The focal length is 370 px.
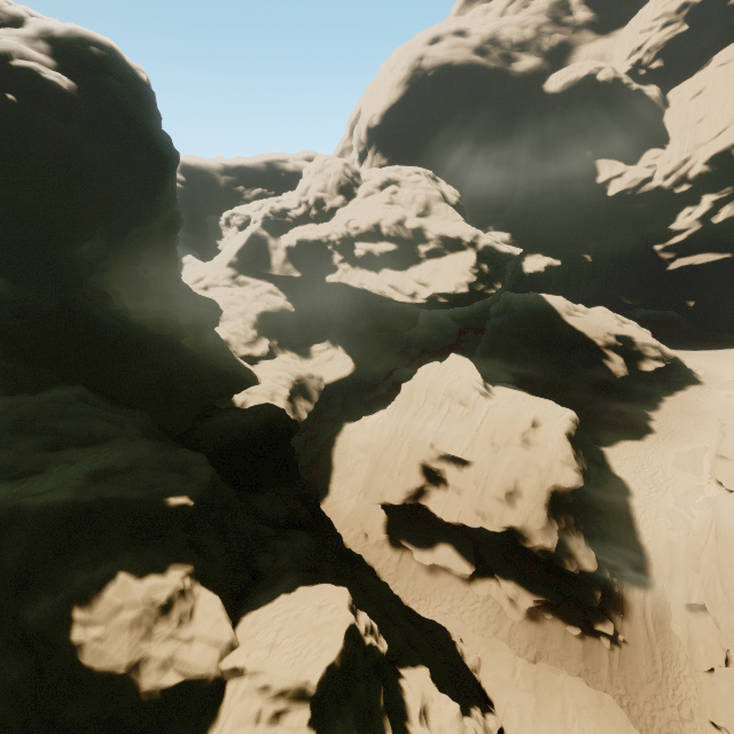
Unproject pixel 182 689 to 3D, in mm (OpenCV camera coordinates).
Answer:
(-5278, 9257, 10523)

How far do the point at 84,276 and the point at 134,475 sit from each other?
533 inches

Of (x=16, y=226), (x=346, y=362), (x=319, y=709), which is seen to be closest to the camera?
(x=319, y=709)

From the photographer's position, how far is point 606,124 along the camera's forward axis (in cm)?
6769

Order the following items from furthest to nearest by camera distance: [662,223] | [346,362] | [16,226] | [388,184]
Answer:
[662,223]
[388,184]
[346,362]
[16,226]

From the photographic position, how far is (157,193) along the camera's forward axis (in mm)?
24516

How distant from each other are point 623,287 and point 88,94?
71899 millimetres

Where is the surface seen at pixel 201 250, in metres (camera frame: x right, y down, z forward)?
(-28.84, -20.26, 63.88)

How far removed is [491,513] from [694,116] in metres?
73.4

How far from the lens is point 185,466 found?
50.0 ft

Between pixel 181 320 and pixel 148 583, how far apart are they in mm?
18809

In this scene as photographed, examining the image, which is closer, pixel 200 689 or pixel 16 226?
pixel 200 689

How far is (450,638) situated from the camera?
17719mm

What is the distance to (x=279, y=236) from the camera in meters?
52.2

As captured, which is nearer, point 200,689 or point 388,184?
point 200,689

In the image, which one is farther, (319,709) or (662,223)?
(662,223)

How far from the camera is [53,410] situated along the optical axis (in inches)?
651

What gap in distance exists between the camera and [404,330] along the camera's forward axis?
4725 cm

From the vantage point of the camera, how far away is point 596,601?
21516 mm

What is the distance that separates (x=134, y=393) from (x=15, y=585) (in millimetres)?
11217

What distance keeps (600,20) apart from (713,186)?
45615 mm

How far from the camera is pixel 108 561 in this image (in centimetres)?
1183

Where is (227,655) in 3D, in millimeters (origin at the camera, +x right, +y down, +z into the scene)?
(-4239, 8774, 11164)
